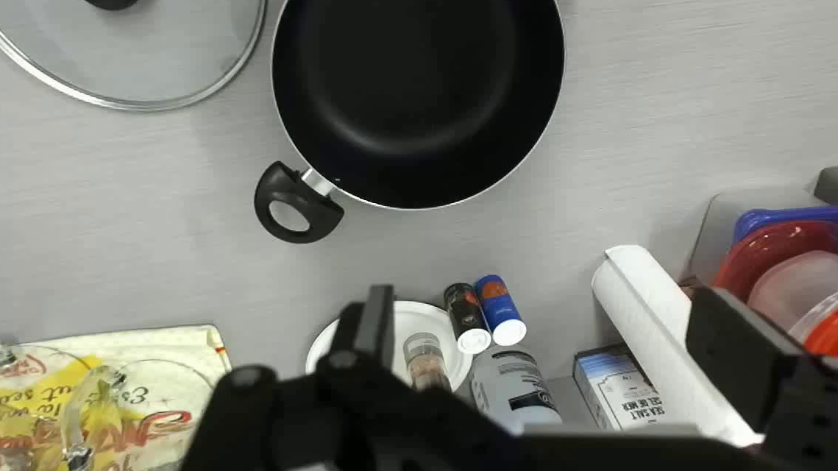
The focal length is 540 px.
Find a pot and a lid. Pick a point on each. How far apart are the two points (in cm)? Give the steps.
Pot: pixel (419, 87), depth ≈ 53.0 cm
Lid: pixel (173, 57), depth ≈ 49.4 cm
Gap across the image ≈ 22.4 cm
Depth gap = 53.0 − 49.4 = 3.6 cm
Total distance = √(gap across the image² + depth gap²) = √(22.4² + 3.6²) = 22.7 cm
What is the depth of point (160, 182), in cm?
55.5
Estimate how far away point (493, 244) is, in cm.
66.2
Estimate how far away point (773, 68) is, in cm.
58.8
